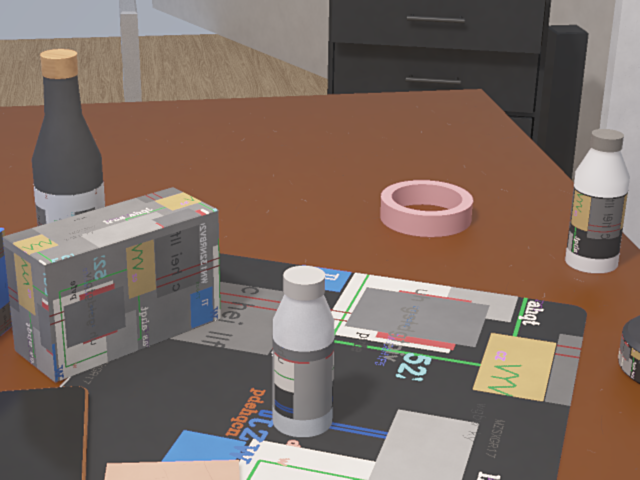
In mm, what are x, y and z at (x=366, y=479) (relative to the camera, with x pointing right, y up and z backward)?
(33, -170, -824)

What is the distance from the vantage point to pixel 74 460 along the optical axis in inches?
32.47

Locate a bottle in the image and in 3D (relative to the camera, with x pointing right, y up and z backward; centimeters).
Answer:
(303,355), at (-1.2, -8.4, -84.1)

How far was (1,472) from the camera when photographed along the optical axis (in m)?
0.810

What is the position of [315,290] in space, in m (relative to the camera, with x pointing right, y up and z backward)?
(-0.003, -0.036, -0.830)

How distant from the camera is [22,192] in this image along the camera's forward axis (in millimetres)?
1297

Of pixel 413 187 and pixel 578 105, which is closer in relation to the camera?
pixel 413 187

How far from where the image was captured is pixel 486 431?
881mm

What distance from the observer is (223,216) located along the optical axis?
124.7 cm

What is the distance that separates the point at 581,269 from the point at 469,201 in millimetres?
153

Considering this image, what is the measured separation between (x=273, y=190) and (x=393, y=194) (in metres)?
0.145

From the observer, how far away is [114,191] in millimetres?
1305

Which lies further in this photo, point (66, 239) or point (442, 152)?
point (442, 152)

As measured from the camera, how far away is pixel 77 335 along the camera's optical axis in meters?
0.932

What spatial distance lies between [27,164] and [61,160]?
0.413 metres

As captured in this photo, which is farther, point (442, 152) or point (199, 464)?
point (442, 152)

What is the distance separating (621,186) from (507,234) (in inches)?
5.99

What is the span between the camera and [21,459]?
32.46 inches

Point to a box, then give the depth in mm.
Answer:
[112, 281], 938 mm
